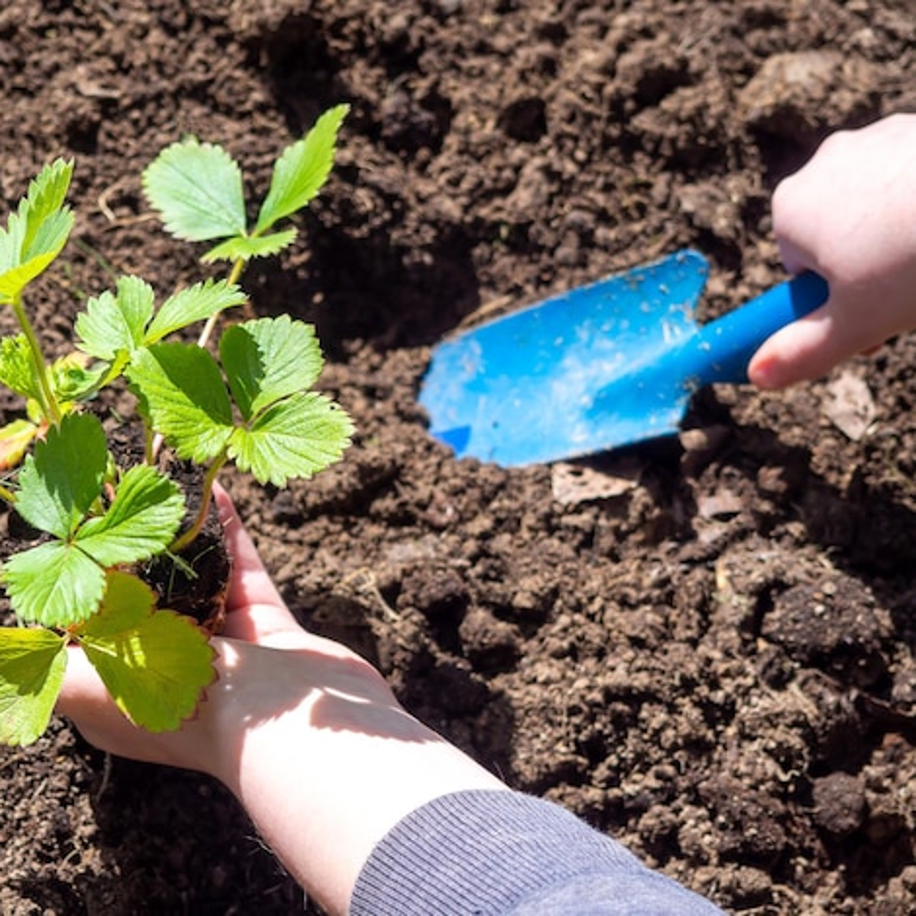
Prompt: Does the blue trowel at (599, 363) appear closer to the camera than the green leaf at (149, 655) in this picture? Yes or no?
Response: No

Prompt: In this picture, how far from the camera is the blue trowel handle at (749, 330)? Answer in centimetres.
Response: The blue trowel handle at (749, 330) sits about 85.4 cm away.

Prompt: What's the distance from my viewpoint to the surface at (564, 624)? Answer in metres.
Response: Roughly 0.861 m.

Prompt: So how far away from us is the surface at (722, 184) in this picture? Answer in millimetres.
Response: Maybe 976 mm.

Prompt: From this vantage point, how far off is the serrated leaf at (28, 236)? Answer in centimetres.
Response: Around 67.2 cm.

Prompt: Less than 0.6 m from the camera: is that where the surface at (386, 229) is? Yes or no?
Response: No

